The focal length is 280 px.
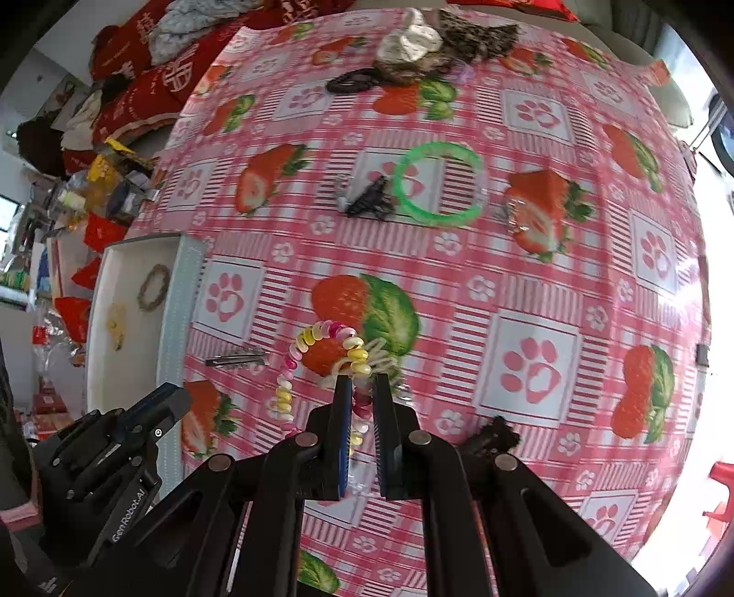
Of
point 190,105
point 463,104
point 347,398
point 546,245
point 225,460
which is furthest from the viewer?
point 190,105

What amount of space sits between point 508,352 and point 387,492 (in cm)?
14.6

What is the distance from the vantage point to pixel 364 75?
0.232 m

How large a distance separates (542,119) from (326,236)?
9.74 inches

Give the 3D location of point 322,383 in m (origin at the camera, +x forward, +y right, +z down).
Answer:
(0.202, -0.027, 0.051)

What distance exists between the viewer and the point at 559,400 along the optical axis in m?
0.157

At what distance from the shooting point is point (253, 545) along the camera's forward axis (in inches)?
1.48

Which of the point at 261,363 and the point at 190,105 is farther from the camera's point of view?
the point at 190,105

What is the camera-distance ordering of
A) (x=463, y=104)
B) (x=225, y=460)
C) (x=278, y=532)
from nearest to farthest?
(x=278, y=532)
(x=225, y=460)
(x=463, y=104)

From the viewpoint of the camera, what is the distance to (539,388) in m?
0.162

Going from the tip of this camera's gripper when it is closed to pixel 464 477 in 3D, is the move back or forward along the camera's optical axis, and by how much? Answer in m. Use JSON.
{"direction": "back", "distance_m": 0.073}

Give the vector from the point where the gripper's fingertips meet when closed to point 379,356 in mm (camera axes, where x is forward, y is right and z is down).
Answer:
(65, 12, -7)

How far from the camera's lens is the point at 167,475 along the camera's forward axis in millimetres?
202

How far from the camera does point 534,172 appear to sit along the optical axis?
0.601ft

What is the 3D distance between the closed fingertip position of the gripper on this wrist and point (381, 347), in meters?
0.068

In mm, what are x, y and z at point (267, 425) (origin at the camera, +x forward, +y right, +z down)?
(209, -75, 91)

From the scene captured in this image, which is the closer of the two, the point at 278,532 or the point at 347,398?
the point at 278,532

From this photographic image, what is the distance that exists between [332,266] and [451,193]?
0.362ft

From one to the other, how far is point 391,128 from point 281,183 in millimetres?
116

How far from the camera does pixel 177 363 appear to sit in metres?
0.228

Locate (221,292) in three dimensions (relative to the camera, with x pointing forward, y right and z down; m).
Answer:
(0.238, -0.128, -0.020)

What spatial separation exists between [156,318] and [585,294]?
0.404 meters

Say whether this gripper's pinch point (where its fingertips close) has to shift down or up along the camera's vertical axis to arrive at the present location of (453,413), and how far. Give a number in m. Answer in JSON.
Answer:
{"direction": "down", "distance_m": 0.031}

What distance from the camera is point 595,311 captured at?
157 mm

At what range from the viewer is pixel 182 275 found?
22.6 cm

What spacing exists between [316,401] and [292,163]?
0.217 m

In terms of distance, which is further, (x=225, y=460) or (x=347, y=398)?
(x=347, y=398)
